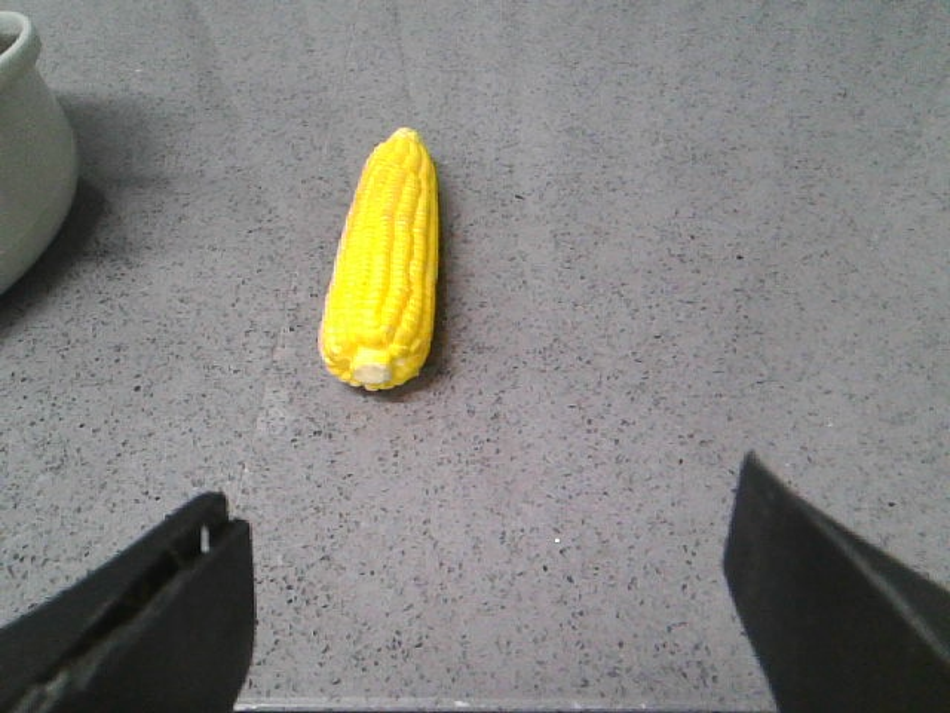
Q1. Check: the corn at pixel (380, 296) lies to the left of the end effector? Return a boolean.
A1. True

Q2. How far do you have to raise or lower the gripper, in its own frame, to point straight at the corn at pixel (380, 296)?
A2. Down 2.4 centimeters

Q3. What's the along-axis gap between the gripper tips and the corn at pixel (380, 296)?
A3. 20.7 centimeters

